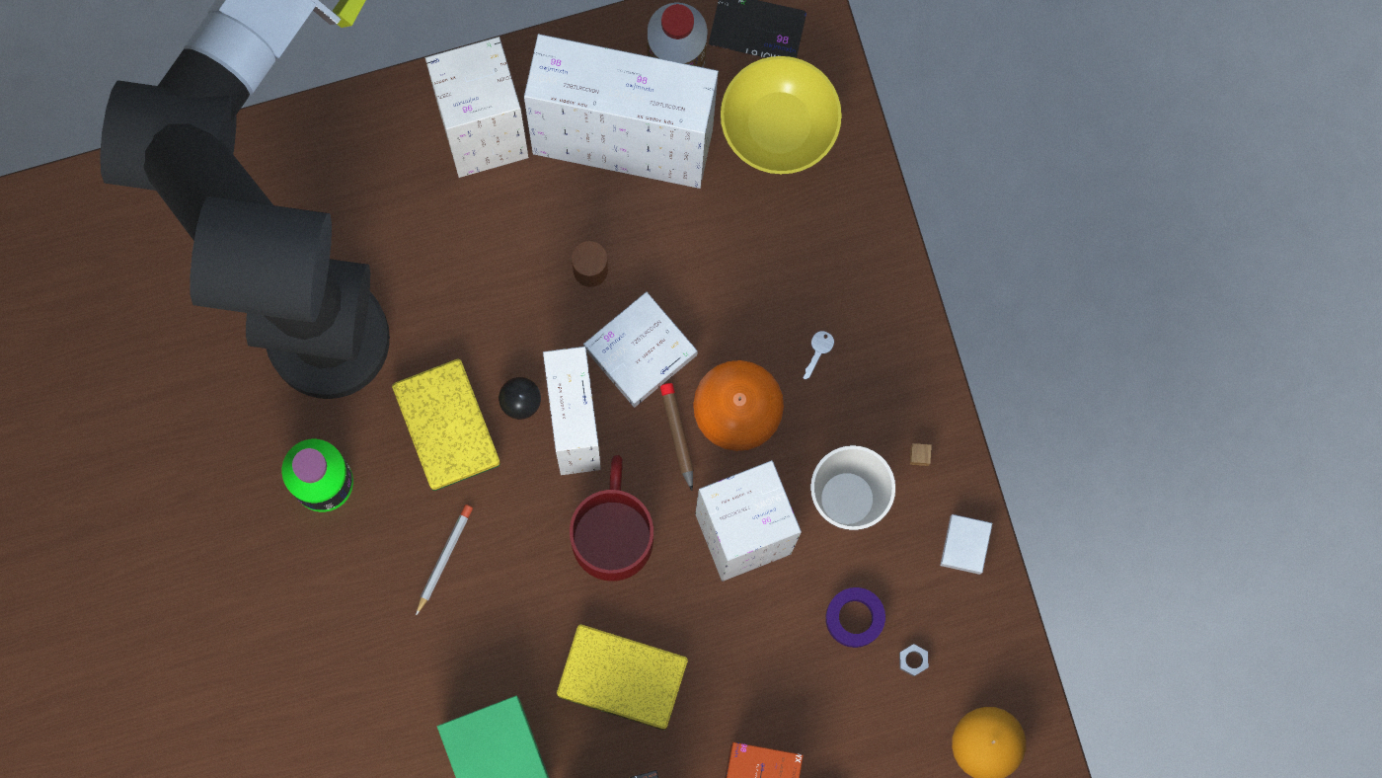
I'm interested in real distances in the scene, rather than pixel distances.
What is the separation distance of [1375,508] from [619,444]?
3.531 feet

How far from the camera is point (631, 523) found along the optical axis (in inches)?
114.04

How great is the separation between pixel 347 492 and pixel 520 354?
0.686ft

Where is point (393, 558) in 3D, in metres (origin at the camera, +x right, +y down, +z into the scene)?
(-0.279, 0.159, 2.892)

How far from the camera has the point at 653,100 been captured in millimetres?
2734

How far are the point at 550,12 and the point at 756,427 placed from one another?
0.95 metres

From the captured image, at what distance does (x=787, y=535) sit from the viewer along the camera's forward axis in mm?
2704

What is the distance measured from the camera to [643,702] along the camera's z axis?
2.84 meters

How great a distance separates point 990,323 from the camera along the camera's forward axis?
3.58 m

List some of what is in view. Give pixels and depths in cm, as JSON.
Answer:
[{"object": "mug", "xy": [612, 531], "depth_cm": 289.5}, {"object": "box", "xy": [640, 350], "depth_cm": 289.8}]

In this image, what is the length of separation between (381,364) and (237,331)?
143mm

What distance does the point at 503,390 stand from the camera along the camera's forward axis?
2.89 meters

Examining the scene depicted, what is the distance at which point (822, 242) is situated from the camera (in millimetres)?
2945

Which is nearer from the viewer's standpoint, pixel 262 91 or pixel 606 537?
pixel 606 537

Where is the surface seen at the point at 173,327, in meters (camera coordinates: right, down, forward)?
(-0.491, -0.058, 2.923)

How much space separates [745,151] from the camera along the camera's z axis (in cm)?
294.0

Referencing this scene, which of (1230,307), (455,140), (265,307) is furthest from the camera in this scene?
(1230,307)

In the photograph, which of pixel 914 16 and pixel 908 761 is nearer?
pixel 908 761
